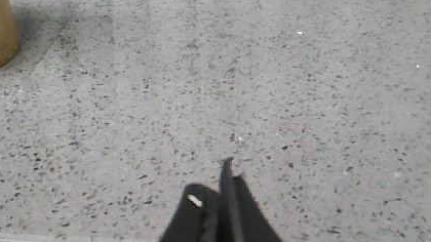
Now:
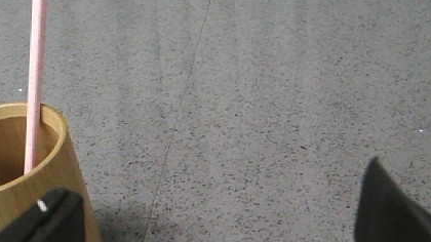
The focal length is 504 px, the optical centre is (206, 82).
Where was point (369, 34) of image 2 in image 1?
out of view
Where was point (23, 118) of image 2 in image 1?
out of view
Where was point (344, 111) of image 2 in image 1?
out of view
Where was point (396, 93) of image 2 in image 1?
out of view
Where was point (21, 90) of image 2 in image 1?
out of view
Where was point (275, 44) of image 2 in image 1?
out of view
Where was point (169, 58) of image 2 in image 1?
out of view
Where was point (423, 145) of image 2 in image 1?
out of view
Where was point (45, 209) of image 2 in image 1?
on the gripper
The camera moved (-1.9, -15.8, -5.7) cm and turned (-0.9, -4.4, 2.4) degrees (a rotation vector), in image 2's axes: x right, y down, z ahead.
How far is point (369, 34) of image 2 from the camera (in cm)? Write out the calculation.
In image 1: out of view, so can't triangulate
Depth ≈ 61.1 cm
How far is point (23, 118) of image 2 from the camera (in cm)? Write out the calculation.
In image 1: out of view, so can't triangulate
Depth ≈ 32.3 cm
